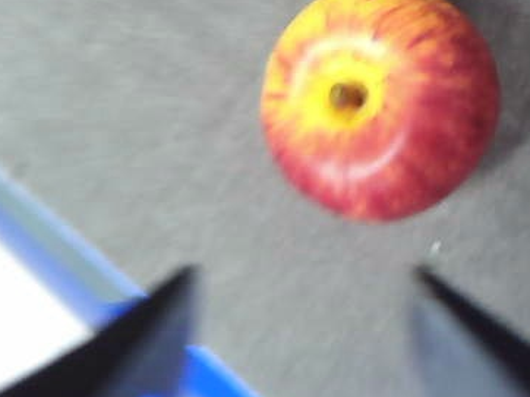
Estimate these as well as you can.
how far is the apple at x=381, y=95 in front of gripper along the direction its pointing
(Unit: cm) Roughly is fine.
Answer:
7 cm
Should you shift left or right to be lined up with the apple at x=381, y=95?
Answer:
right
